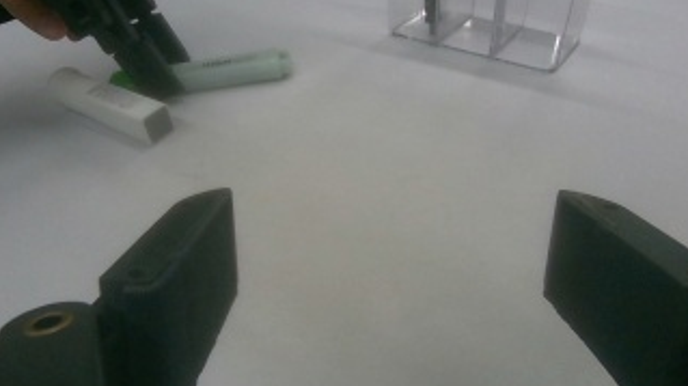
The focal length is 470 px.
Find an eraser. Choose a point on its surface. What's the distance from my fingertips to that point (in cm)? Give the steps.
Where the fingertips would meet: pixel (385, 213), depth ≈ 11.2 cm
Eraser: pixel (126, 111), depth ≈ 26.6 cm
Ahead = object depth - fingertip depth = 26.6 - 11.2 = 15.4 cm
Right of the fingertips ≈ -13.5 cm
Down from the fingertips ≈ -4.9 cm
Total distance = sqrt(ahead^2 + right^2 + down^2) = sqrt(15.4^2 + (-13.5)^2 + (-4.9)^2) = 21.1 cm
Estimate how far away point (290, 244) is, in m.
0.209
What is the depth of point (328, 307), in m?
0.184
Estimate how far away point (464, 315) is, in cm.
17.7
